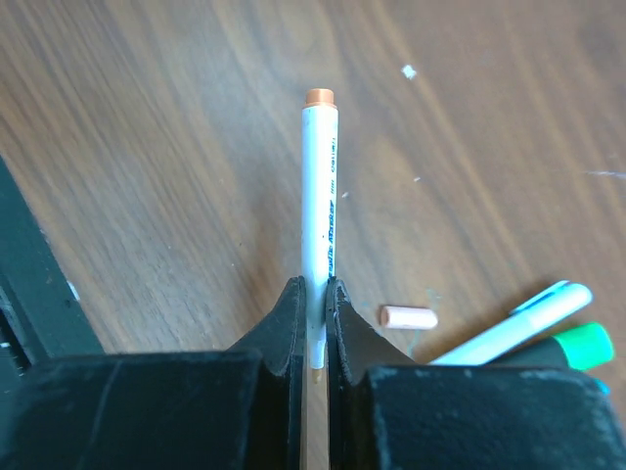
> What's the depth of the small pink cap located at (408, 316) in this frame (inches)? No need to be exact. Number only.
9
> Between the spot at pixel (502, 108) and the white pen located at (320, 196), which is further from where the shot was taken?
spot at pixel (502, 108)
> How much distance separates the camera from the green cap located at (582, 345) (inches)? No need to be exact. Number only.
9
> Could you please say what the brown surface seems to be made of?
The brown surface seems to be made of wood.
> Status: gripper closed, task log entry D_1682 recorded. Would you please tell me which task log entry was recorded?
The recorded task log entry is D_1682.
> Which is nearest the camera out of the spot at pixel (207, 162) and the spot at pixel (513, 26)?
spot at pixel (207, 162)
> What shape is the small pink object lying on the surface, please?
A short cylinder
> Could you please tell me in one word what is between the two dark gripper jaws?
Pen
